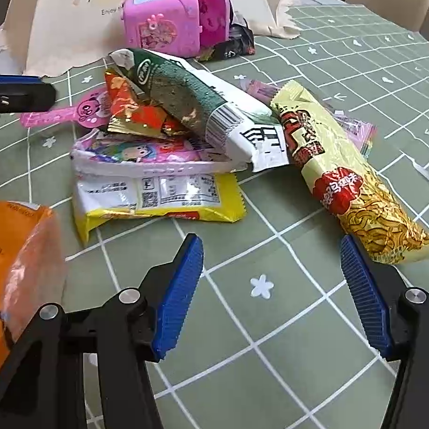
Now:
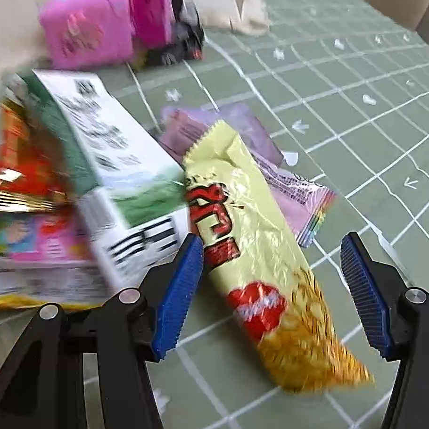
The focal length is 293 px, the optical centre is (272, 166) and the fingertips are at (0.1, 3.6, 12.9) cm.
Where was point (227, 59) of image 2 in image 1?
[275, 53]
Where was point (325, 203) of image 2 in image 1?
[371, 134]
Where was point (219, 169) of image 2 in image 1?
[299, 104]
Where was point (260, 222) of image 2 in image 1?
[334, 134]
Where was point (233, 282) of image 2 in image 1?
[323, 168]
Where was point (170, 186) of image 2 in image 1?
[267, 115]
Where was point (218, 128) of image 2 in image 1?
[291, 84]
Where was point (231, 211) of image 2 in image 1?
[314, 126]
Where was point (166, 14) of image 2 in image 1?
[226, 18]
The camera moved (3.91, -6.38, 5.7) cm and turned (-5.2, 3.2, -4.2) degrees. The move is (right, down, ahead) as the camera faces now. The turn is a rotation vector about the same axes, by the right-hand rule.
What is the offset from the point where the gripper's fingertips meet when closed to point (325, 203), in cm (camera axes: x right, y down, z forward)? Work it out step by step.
In image 1: (371, 134)
Lens distortion: small
Corrected for the turn = (371, 134) rotated by (5.2, -3.2, 4.2) degrees = (357, 114)
Disparity in y = 114 - 203 = -89 px
Pixels from centre = 114 - 166 = -52 px
Depth = (focal length * move down - pixels from centre * move ahead) / disparity = (293 * (-6.38) - (-52) * 5.7) / (-89) = (-1869.34 - (-296.4)) / (-89) = -1572.94 / (-89) = 17.7 cm
Right of the camera = (x - centre x) * depth / focal length = (325 - 272) * 17.7 / 293 = 3.2 cm
Down from the camera = (y - centre y) * depth / focal length = (203 - 166) * 17.7 / 293 = 2.2 cm
Offset = (right, down, depth) - fingertips = (3.2, 2.2, 17.7) - (0.1, 3.6, 12.9) = (3.1, -1.4, 4.8) cm
Is that point where the fingertips would close? no
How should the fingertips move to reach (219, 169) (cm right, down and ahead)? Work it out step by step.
In image 1: (299, 104)
Lens distortion: small
Corrected for the turn = (299, 104) rotated by (5.2, -3.2, 4.2) degrees = (289, 78)
Disparity in y = 78 - 169 = -91 px
Pixels from centre = 78 - 166 = -88 px
Depth = (focal length * move down - pixels from centre * move ahead) / disparity = (293 * (-6.38) - (-88) * 5.7) / (-91) = (-1869.34 - (-501.6)) / (-91) = -1367.74 / (-91) = 15.0 cm
Right of the camera = (x - centre x) * depth / focal length = (219 - 272) * 15.0 / 293 = -2.7 cm
Down from the camera = (y - centre y) * depth / focal length = (169 - 166) * 15.0 / 293 = 0.2 cm
Offset = (right, down, depth) - fingertips = (-2.7, 0.2, 15.0) - (0.1, 3.6, 12.9) = (-2.8, -3.4, 2.1) cm
Is that point where the fingertips would close? no
